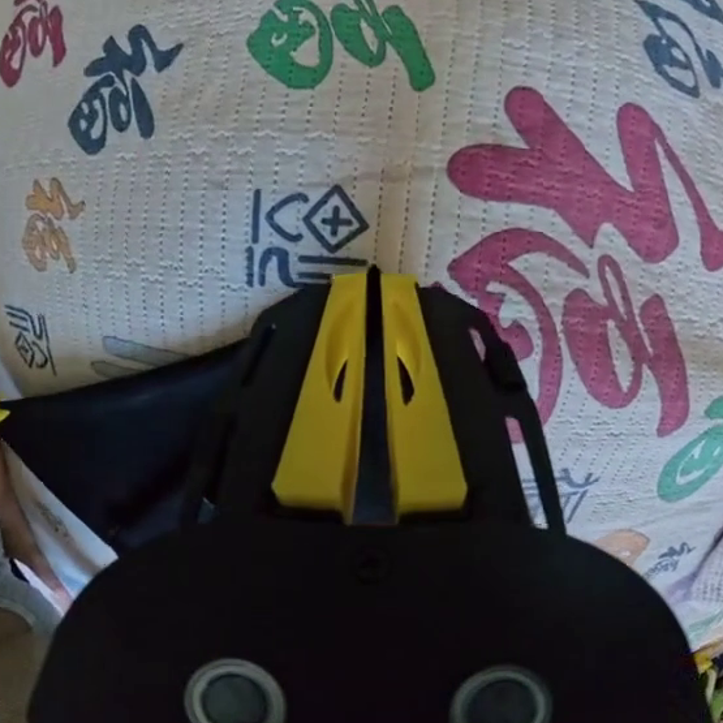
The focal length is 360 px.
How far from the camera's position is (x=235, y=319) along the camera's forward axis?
0.15 metres

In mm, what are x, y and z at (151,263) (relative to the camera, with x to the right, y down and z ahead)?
(-94, -40, 144)

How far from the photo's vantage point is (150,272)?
0.15 meters

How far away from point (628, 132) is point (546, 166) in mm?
43

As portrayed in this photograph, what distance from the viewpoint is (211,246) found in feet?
0.45

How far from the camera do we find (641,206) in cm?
11.4

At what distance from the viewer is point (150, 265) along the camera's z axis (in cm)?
14.4

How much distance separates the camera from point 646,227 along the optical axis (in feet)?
0.38

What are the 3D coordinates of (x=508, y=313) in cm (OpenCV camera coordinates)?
(5.9, -1.8, 13.9)

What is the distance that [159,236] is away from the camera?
139mm

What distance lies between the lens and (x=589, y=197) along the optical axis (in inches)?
4.60

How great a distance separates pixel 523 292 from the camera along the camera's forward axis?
135 millimetres

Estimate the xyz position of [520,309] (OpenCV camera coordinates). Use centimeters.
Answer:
(6.4, -1.9, 13.8)
